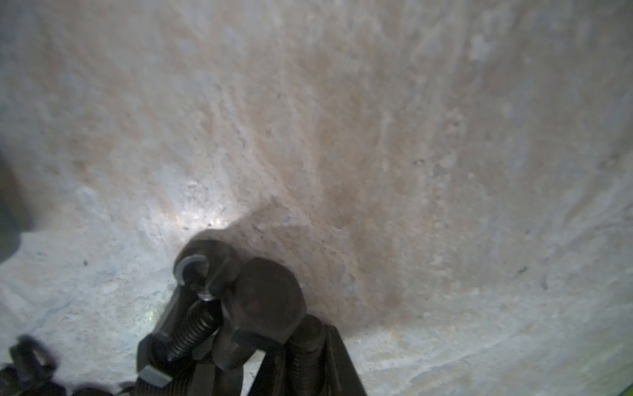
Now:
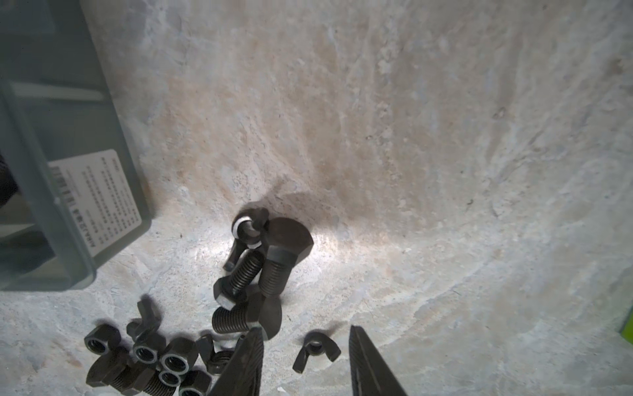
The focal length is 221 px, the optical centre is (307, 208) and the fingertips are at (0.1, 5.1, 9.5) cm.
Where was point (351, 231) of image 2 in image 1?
[359, 286]
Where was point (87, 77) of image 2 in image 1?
out of view
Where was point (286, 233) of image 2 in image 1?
[265, 301]
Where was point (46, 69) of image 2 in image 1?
out of view
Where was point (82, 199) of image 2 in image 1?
out of view
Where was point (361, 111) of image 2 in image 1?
[419, 117]
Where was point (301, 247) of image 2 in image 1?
[287, 323]
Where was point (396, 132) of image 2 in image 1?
[461, 162]
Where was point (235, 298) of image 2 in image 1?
[173, 368]
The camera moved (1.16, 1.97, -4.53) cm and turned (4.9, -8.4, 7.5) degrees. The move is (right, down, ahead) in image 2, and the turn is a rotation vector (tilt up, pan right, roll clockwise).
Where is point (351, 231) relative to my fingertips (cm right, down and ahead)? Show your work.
In image 1: (359, 286)
Lens distortion: small
With the camera's turn undone = (359, 286) rotated by (-4.9, 8.4, -7.5) degrees = (409, 302)
Disparity in y = 302 - 231 = 71 px
Pixels from centre = 302 - 208 = 94 px
Depth = (focal length * move down - pixels from centre * move ahead) / disparity = (221 * 1.97 - 94 * (-4.53)) / 71 = (435.37 - (-425.82)) / 71 = 861.19 / 71 = 12.1 cm
Right of the camera = (x - centre x) * depth / focal length = (351 - 307) * 12.1 / 221 = 2.4 cm
Down from the camera = (y - centre y) * depth / focal length = (231 - 208) * 12.1 / 221 = 1.3 cm
Offset = (right, down, depth) - fingertips = (2.4, 1.3, 12.1) - (0.1, 5.1, 9.5) = (2.3, -3.8, 2.6) cm
If I closed now, would that point be between the fingertips? no
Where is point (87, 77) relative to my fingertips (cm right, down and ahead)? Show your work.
In image 1: out of view, so can't triangulate
Depth ~ 9.3 cm
Right of the camera ~ -9.2 cm
Down from the camera ~ -5.2 cm
Offset = (right, down, depth) - fingertips = (-9.2, -5.2, 9.3) - (0.1, 5.1, 9.5) = (-9.3, -10.3, -0.2) cm
If I closed now, would that point be between the fingertips? no
